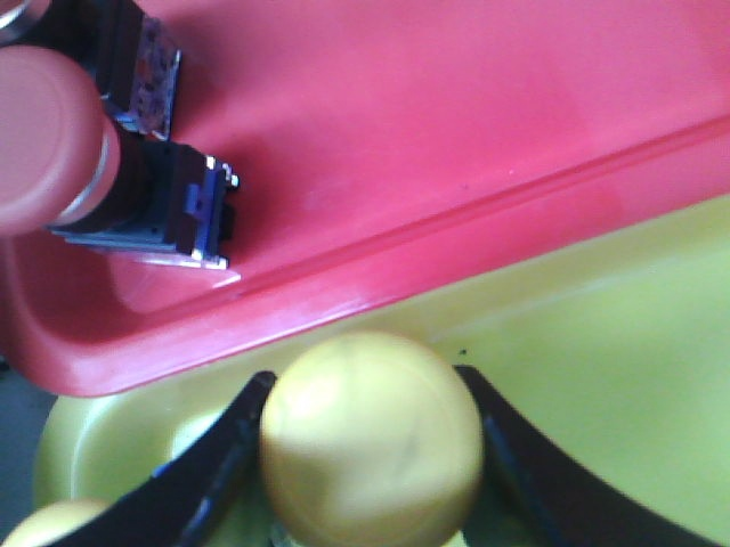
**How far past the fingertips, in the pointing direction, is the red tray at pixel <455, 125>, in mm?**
86 millimetres

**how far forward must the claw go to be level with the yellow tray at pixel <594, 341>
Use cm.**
4.9 centimetres

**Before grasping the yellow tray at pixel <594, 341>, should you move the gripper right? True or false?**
true

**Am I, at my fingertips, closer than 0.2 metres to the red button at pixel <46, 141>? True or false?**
true

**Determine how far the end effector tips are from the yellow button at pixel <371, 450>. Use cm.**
2.9 centimetres

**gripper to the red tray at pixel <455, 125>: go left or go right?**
right

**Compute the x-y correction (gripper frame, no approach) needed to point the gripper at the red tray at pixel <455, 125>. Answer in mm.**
27 millimetres right / 48 millimetres up

